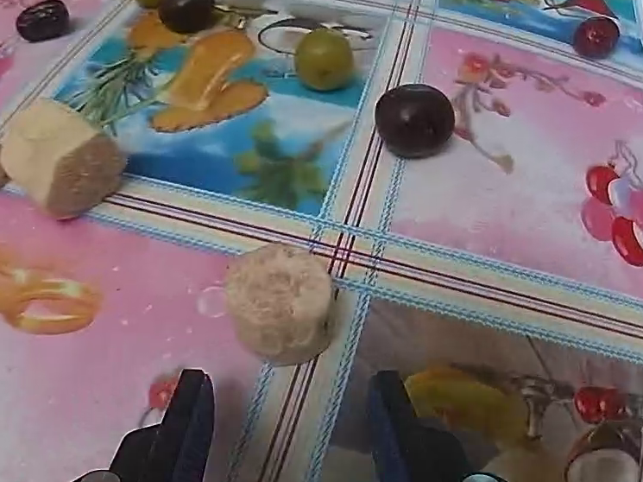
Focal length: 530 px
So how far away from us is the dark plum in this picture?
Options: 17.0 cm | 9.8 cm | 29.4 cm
17.0 cm
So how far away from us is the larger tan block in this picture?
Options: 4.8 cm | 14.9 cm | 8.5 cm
14.9 cm
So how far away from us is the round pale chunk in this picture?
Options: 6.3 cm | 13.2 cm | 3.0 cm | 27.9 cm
13.2 cm
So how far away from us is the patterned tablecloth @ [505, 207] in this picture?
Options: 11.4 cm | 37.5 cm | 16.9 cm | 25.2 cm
16.9 cm
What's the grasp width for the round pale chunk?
2.8 cm
